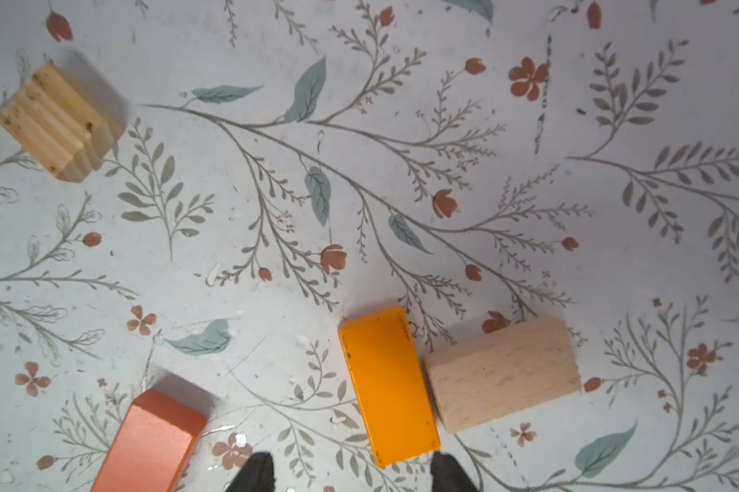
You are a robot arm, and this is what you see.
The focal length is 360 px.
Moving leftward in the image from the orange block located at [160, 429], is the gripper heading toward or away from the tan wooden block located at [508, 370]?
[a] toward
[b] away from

b

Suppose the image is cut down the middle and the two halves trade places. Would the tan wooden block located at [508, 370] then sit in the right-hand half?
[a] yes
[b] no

b

